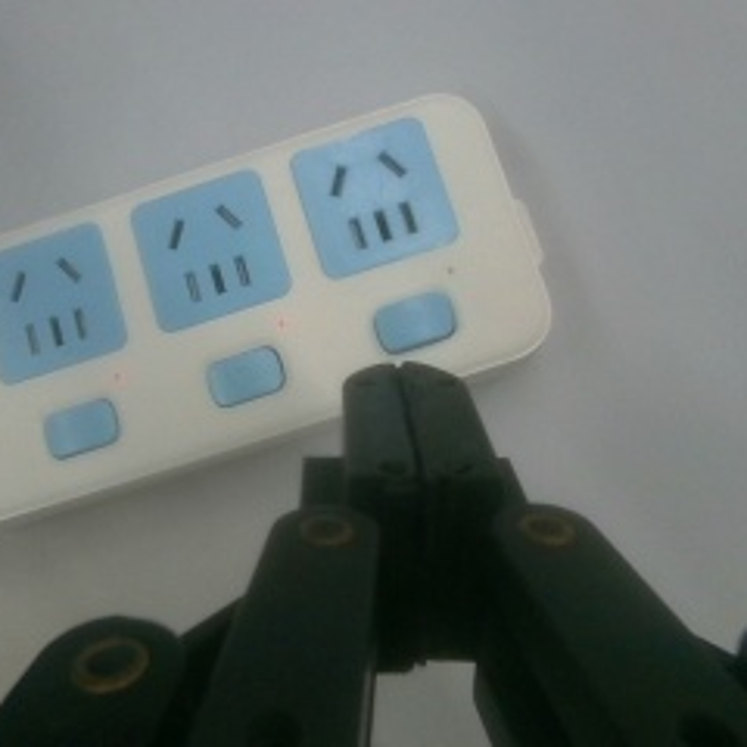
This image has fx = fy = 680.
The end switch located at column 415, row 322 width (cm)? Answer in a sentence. The estimated width of the end switch located at column 415, row 322 is 1.2 centimetres.
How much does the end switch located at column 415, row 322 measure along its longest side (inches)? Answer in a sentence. The estimated length of the end switch located at column 415, row 322 is 0.7 inches.
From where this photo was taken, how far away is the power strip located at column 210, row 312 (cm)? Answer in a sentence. From the lens, the power strip located at column 210, row 312 is about 16.3 centimetres away.
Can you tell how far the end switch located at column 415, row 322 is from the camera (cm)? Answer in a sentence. From the lens, the end switch located at column 415, row 322 is about 15.9 centimetres away.
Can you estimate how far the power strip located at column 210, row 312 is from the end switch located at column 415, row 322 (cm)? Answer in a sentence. The estimated distance from the power strip located at column 210, row 312 to the end switch located at column 415, row 322 is 4.9 centimetres.
